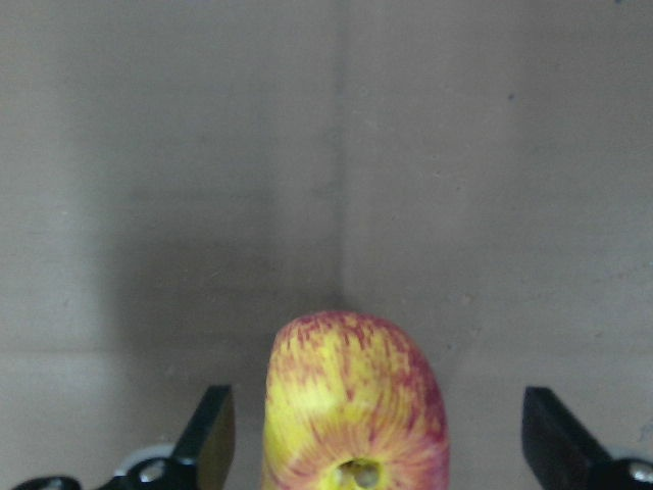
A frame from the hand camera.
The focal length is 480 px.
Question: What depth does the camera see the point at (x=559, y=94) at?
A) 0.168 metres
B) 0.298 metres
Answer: A)

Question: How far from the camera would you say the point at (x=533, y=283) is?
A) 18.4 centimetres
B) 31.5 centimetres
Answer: A)

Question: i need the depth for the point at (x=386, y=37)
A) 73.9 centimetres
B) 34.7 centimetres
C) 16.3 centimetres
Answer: C)

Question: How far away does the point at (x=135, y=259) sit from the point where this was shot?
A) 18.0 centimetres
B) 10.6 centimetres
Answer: A)

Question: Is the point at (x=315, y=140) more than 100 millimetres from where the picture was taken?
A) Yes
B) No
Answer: A)

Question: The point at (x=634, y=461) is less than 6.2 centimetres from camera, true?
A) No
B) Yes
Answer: A)

